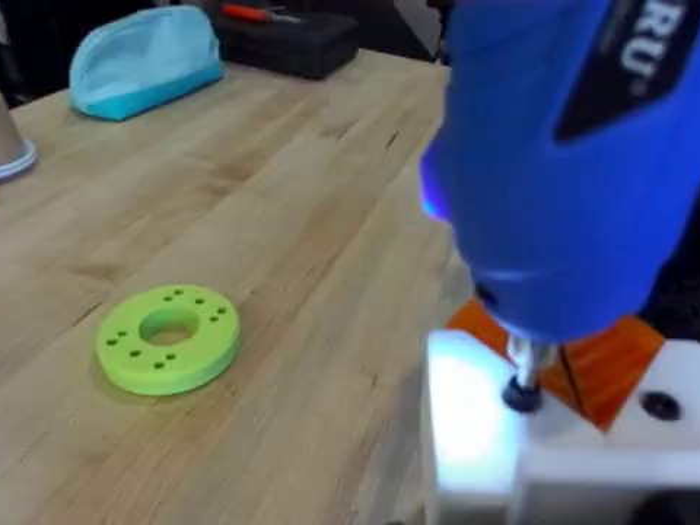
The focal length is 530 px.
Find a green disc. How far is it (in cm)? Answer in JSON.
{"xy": [169, 330], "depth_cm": 36.7}
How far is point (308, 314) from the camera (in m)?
0.403
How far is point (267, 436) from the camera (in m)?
0.316
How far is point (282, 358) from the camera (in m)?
0.366
